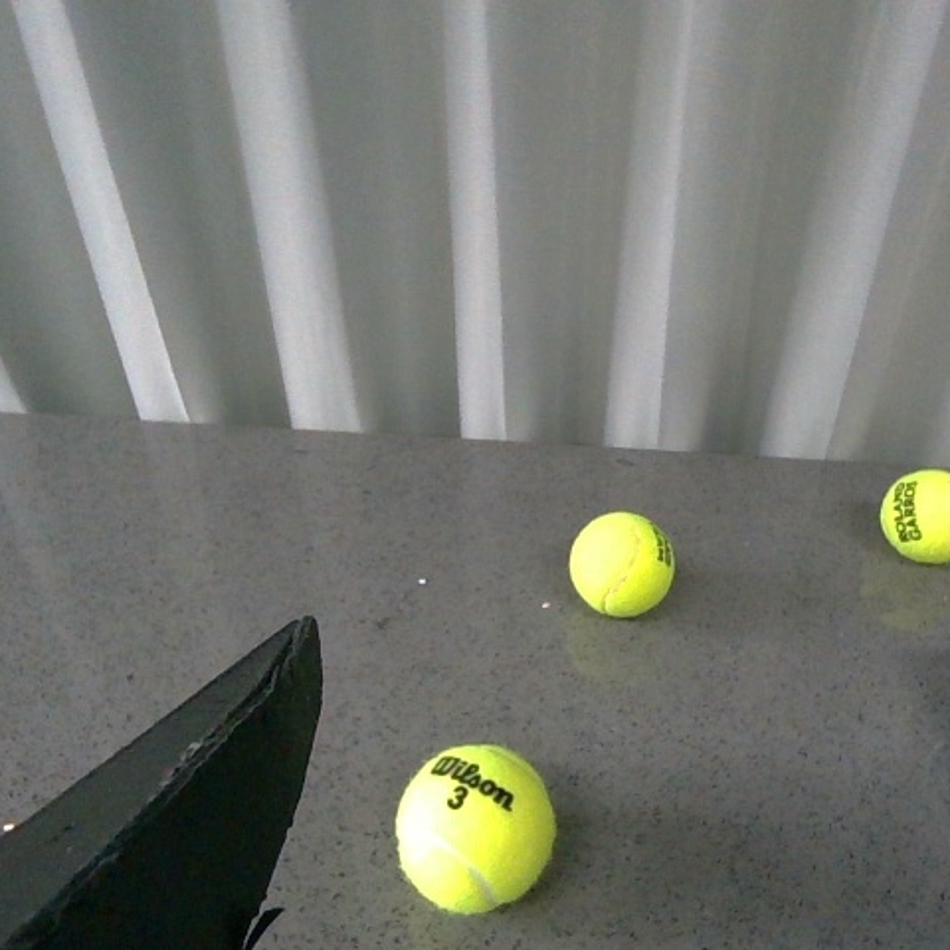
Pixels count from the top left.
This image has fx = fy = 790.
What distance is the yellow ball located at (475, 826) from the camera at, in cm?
Estimated at 32.2 cm.

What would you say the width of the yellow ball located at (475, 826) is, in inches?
Around 2.7 in, I'd say.

